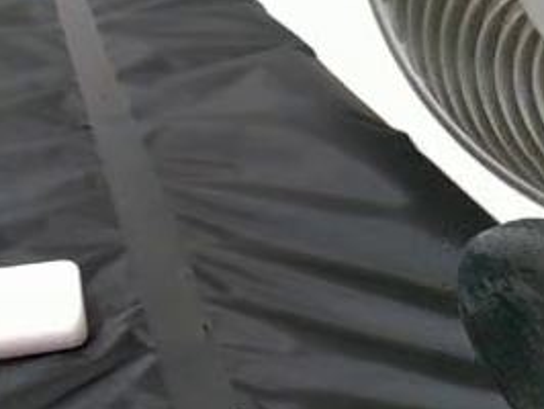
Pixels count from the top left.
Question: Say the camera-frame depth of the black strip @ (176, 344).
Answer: 24 cm

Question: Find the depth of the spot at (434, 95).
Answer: 40 cm

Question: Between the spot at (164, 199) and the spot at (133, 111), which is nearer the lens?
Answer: The spot at (164, 199)

